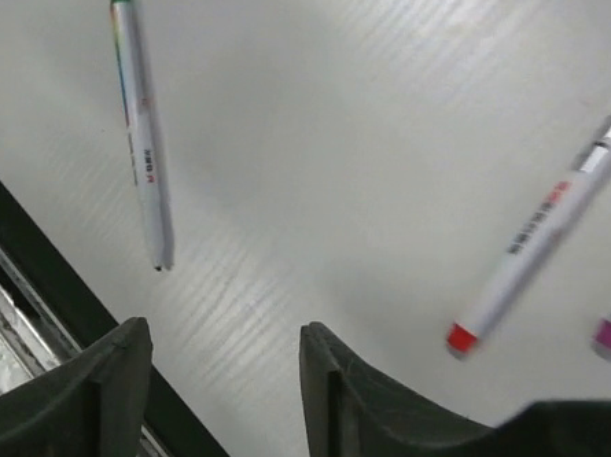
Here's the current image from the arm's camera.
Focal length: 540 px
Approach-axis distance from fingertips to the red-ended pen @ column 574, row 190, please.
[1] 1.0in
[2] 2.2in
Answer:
[2] 2.2in
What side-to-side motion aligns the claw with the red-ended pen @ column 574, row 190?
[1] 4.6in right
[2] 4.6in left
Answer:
[1] 4.6in right
